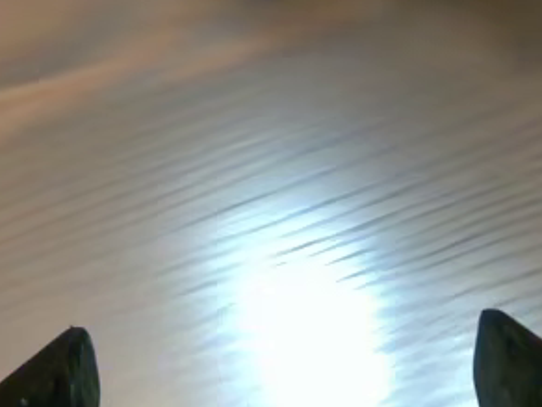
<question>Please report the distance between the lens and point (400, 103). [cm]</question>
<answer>14.7 centimeters.</answer>
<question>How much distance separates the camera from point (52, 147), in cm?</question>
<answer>17.1 centimeters.</answer>
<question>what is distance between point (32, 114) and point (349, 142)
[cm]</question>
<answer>8.9 centimeters.</answer>
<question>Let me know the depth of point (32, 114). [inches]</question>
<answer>6.6 inches.</answer>
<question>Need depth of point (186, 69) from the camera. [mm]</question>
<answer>155 millimeters.</answer>
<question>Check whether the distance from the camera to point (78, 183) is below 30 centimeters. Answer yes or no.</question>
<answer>Yes.</answer>
